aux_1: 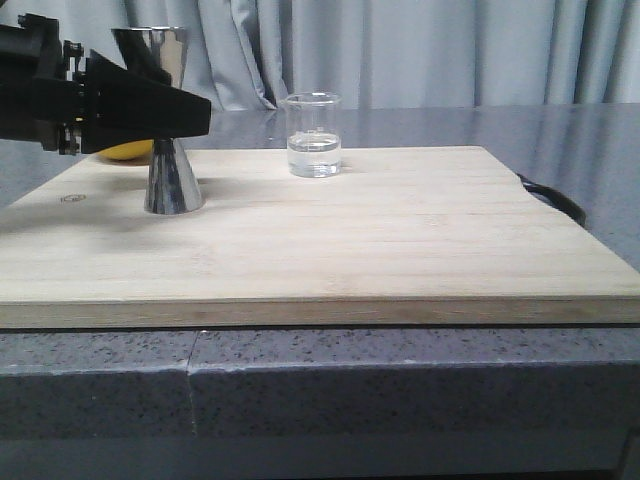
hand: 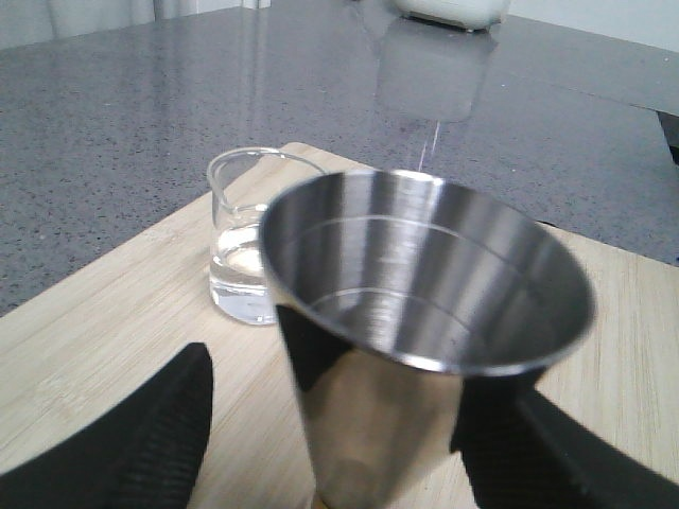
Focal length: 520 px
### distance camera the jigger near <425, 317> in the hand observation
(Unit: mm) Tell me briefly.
Roughly 113 millimetres from the viewpoint.

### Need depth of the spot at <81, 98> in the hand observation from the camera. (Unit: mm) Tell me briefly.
Somewhere near 438 millimetres.

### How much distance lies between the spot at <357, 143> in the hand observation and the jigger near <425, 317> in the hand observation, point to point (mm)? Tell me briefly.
Around 348 millimetres, point to point.

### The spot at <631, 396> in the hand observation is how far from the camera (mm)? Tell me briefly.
219 millimetres.

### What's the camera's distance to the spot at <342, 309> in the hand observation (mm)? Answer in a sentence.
It's roughly 114 millimetres from the lens.

